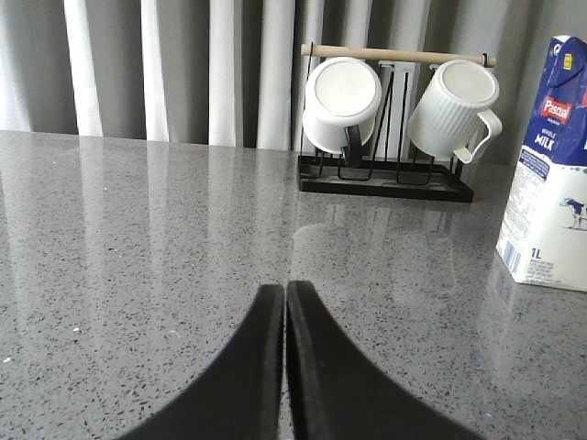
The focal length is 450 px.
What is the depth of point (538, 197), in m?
0.370
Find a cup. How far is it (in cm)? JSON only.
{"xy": [461, 92], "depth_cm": 51.3}
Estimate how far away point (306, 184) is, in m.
0.574
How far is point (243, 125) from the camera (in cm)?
77.7
